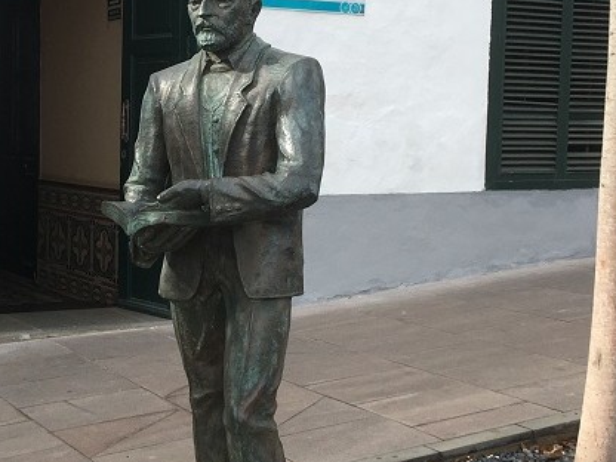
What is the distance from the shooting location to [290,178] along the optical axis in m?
3.88

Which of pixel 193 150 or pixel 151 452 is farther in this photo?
pixel 151 452

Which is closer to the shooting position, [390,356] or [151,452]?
[151,452]

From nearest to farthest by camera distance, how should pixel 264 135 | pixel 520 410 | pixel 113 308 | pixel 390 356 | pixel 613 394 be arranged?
pixel 264 135 → pixel 613 394 → pixel 520 410 → pixel 390 356 → pixel 113 308

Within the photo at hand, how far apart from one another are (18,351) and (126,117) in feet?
7.66

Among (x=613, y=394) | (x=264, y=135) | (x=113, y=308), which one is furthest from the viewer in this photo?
(x=113, y=308)

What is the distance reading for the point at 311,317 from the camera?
943 cm

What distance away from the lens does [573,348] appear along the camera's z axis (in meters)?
8.37

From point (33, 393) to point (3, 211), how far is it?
19.4ft

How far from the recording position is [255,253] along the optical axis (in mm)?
4027

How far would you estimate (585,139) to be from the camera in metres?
11.4

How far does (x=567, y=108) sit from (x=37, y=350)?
17.3 feet

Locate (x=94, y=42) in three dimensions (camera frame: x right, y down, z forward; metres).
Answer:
(-1.83, -1.61, 10.80)

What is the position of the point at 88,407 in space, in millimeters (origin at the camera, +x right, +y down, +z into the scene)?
(-1237, 995, 7018)

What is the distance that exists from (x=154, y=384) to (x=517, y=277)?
4.23 meters

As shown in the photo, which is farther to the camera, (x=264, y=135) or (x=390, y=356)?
(x=390, y=356)

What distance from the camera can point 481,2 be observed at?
10649 mm

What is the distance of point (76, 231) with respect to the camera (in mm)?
11094

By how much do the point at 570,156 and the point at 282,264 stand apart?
763 centimetres

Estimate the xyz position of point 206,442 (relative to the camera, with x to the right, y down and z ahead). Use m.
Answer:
(-0.35, 0.73, 4.36)

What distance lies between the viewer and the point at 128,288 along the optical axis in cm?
1004

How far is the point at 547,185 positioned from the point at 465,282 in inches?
47.4

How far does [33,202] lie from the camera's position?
1201 cm
